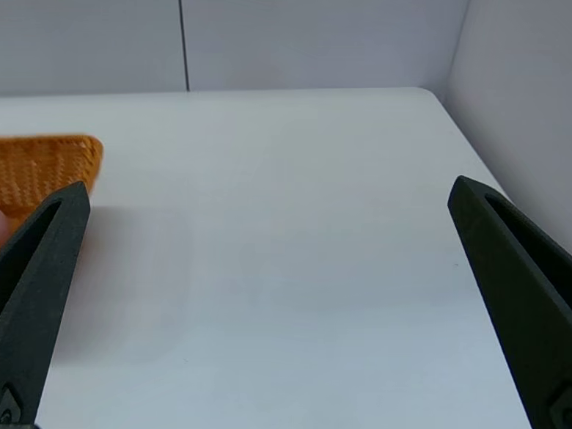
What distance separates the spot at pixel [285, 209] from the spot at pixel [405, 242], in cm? About 12 cm.
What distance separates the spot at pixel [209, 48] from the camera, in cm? 66 cm, roughly.
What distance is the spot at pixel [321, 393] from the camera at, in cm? Its depth is about 33 cm.
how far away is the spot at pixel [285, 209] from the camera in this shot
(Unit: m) Its depth is about 0.48 m.
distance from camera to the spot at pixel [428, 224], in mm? About 475 mm from the camera.
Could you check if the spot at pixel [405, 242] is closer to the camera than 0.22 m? No.
